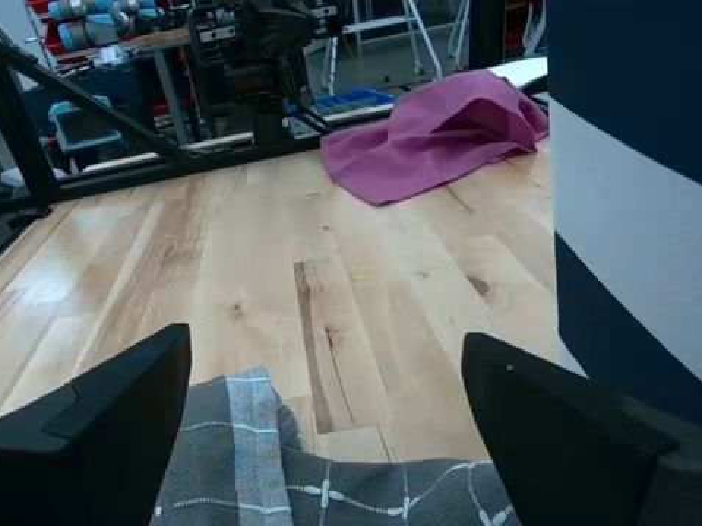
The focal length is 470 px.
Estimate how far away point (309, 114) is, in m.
0.614
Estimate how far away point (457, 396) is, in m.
0.251
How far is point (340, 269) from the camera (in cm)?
37.6
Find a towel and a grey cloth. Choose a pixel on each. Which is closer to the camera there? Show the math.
Towel: pixel (465, 122), depth: about 48.4 cm
Grey cloth: pixel (244, 479), depth: about 19.1 cm
Compare the depths: 19.1 < 48.4
Closer: grey cloth
